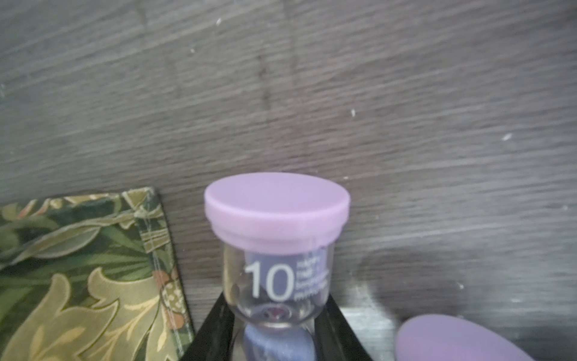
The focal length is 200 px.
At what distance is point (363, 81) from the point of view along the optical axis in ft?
0.236

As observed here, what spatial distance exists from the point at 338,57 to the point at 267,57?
0.084 feet

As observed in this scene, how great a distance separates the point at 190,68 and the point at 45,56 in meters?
0.067

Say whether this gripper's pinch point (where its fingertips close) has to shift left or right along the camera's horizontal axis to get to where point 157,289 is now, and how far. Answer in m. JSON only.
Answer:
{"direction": "left", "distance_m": 0.059}

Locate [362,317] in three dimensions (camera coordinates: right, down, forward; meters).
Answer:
(0.038, 0.059, 0.094)

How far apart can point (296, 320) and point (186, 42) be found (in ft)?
0.334

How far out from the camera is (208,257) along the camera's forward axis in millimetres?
101

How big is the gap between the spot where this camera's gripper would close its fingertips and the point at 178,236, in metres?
0.058

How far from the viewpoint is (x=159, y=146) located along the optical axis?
0.295 feet

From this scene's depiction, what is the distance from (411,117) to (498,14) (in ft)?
0.114

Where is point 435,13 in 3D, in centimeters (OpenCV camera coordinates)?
(5.0, -5.0, 6.4)

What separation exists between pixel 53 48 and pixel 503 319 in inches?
8.53

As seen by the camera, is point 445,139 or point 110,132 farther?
point 110,132

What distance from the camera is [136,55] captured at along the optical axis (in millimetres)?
82

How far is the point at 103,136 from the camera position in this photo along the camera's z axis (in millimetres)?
93

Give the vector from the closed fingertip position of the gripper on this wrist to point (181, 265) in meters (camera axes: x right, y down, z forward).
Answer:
(-0.051, -0.011, 0.008)

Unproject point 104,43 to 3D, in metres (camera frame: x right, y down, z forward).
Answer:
(-0.073, -0.053, 0.083)

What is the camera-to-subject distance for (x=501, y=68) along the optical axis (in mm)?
65

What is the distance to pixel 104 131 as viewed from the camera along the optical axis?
0.092 m

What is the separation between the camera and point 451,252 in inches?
3.17

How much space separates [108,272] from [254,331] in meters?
0.066

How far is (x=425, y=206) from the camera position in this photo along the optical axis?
7.8cm
